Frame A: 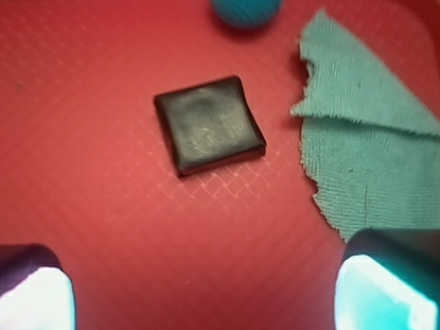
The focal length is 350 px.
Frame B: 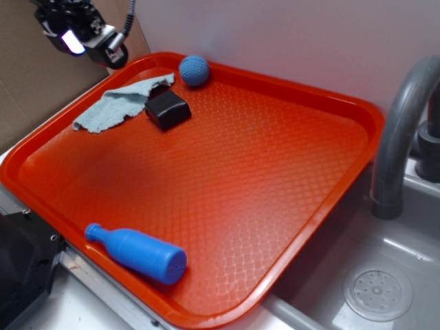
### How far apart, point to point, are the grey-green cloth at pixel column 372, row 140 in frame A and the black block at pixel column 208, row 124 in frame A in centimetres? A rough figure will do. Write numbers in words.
nine centimetres

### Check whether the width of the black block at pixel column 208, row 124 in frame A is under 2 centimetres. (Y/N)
N

